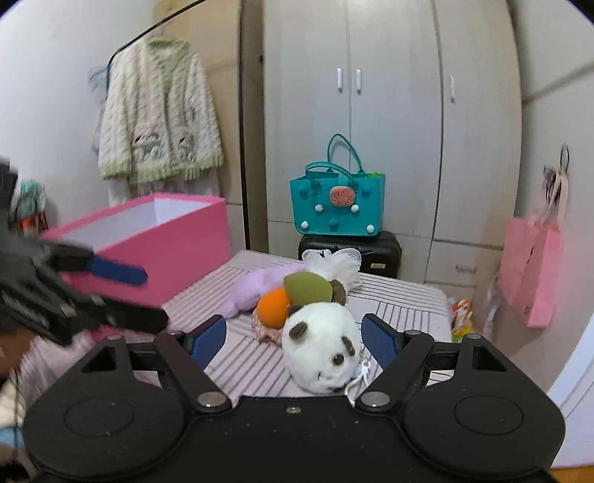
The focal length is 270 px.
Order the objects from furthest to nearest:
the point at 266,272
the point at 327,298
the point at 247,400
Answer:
1. the point at 266,272
2. the point at 327,298
3. the point at 247,400

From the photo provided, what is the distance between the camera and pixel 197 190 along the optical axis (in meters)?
1.285

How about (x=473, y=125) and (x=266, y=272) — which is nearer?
(x=266, y=272)

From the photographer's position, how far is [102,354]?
2.67 inches

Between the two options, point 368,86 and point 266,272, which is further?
point 368,86

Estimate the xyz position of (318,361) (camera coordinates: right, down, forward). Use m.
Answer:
(0.020, 0.080, 0.203)

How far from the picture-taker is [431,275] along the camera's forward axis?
1.068m

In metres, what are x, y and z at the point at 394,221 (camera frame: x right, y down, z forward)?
(0.405, -0.142, 1.039)

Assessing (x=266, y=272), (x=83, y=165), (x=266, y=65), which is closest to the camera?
(x=266, y=272)

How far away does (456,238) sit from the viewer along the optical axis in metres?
0.973

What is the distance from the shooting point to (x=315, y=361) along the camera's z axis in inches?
8.00

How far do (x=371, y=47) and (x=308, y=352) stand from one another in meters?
1.084

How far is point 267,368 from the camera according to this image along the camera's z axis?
261mm

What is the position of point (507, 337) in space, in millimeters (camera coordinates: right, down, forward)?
(782, 291, 752)

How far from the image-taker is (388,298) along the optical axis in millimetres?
377

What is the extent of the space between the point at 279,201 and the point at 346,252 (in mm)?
826

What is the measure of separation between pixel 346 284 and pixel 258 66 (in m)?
1.313

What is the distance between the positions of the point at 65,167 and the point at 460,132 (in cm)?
189.3

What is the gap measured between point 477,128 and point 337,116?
0.549 m

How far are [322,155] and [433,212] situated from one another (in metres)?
0.491

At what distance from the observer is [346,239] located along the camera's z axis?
3.091 ft

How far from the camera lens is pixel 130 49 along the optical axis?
73.0 centimetres
